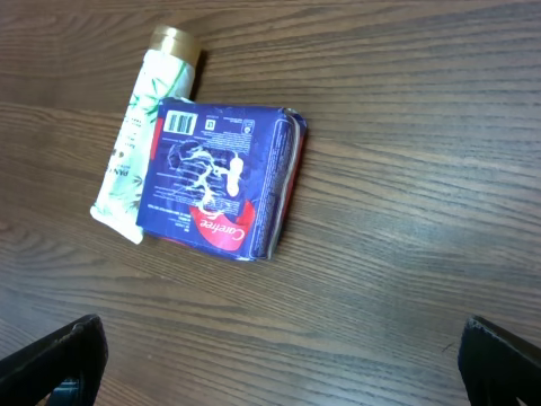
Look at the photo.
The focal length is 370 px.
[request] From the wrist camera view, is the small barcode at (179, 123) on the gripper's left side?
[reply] yes
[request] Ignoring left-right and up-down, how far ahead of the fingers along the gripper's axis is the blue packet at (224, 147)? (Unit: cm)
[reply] 20.8
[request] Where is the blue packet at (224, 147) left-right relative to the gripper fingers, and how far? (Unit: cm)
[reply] left: 4.5
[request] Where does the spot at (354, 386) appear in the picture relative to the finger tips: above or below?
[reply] below
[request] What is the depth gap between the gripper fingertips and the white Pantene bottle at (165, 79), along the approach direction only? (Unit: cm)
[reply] 28.4
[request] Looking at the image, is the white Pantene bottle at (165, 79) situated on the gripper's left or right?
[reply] left
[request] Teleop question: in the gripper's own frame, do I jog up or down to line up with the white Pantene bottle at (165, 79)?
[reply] up
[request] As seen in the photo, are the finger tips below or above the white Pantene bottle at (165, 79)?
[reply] below
